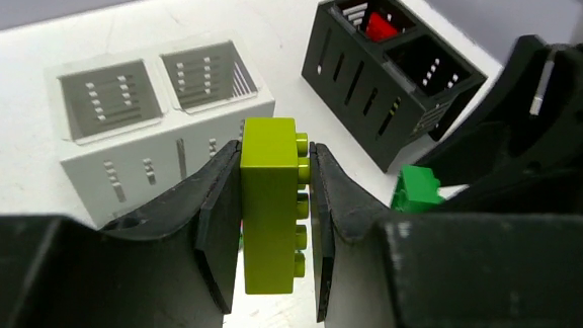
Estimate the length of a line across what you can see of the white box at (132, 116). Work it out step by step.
Real span ≈ 19.4 cm
Opposite edges: (59, 158), (246, 52)
Apparent span = √((246 - 59)² + (158 - 52)²) = 215 px
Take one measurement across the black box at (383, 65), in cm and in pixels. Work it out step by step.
Real span ≈ 16.1 cm
Opposite edges: (338, 118), (422, 22)
Apparent span = √((422 - 338)² + (118 - 22)²) = 128 px
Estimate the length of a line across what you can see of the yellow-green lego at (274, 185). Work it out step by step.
Real span ≈ 7.1 cm
Opposite edges: (274, 118), (274, 293)
Apparent span = 293 - 118 = 175 px
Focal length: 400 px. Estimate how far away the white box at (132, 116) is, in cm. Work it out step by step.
Distance = focal length · real span / apparent span = 400 · 19.4 / 215 = 36.1 cm
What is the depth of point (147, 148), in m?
0.344
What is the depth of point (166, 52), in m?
0.394
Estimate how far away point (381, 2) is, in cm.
52.3
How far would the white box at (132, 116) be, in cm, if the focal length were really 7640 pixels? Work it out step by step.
Distance = focal length · real span / apparent span = 7640 · 19.4 / 215 = 689.4 cm
